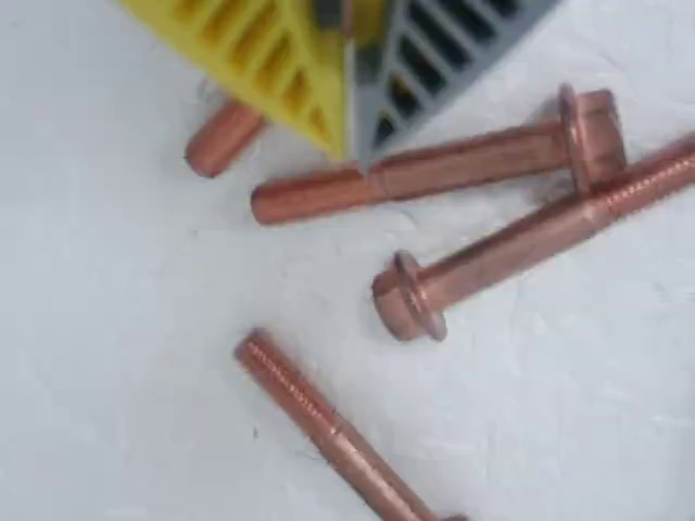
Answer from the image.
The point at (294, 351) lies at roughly 0.176 m from the camera.
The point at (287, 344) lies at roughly 0.176 m from the camera.
